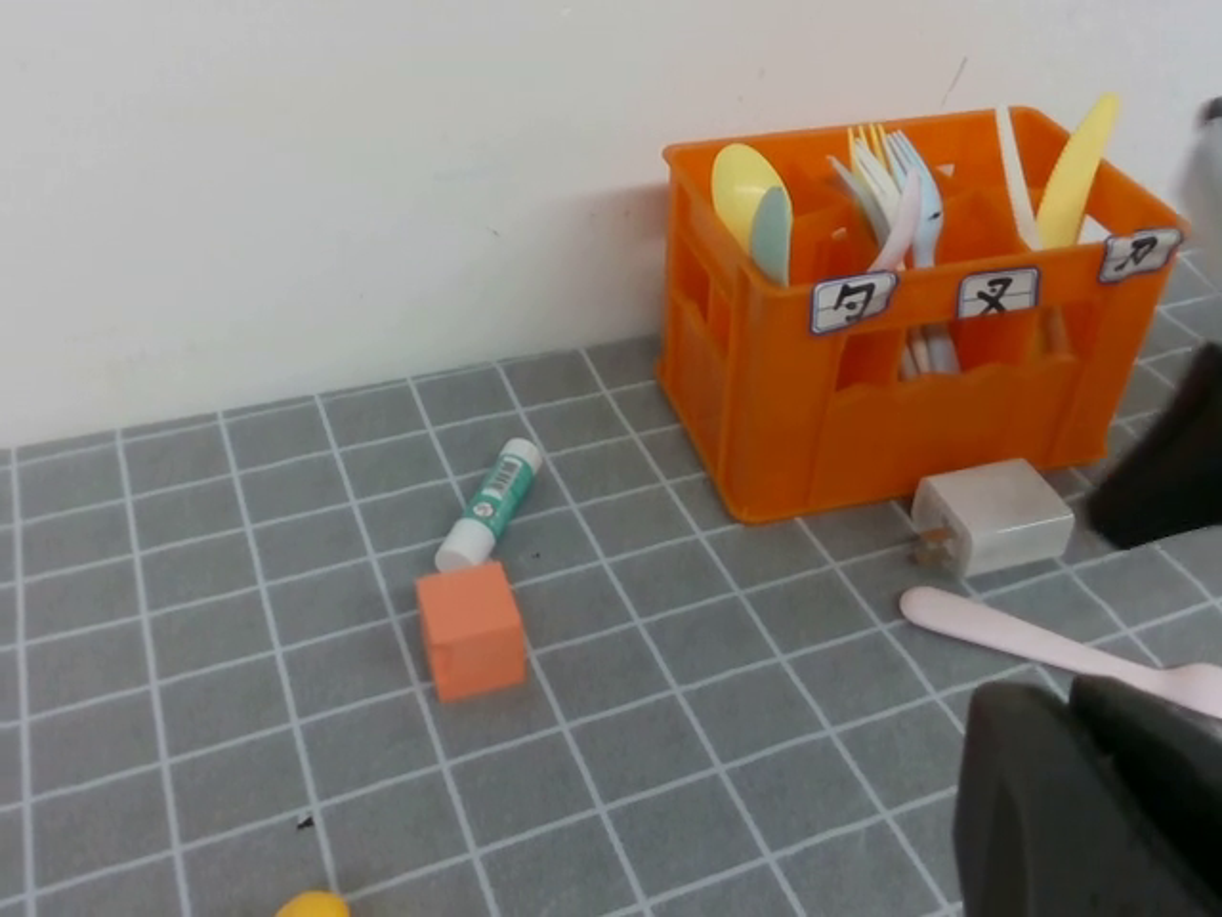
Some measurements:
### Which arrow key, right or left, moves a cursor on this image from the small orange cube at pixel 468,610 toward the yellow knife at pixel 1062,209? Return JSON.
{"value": "right"}

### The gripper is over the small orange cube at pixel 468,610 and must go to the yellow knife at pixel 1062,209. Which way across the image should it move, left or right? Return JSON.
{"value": "right"}

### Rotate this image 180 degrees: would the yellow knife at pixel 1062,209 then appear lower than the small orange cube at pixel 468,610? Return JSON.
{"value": "yes"}

